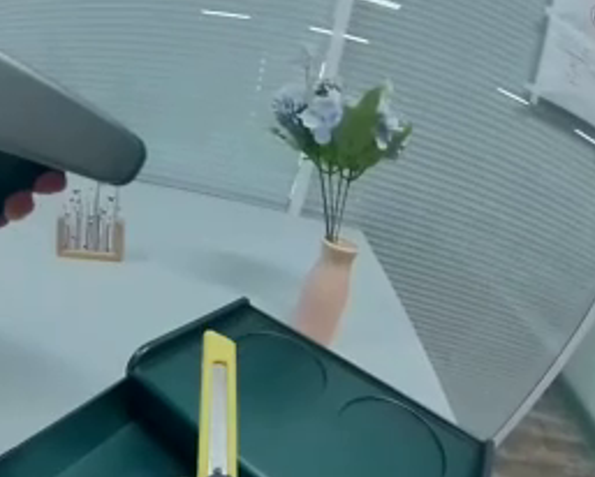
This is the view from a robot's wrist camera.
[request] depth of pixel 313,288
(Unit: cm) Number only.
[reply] 41.2
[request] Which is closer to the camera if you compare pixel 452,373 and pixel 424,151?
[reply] pixel 424,151
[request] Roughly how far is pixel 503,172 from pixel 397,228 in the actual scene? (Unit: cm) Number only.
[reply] 35.1
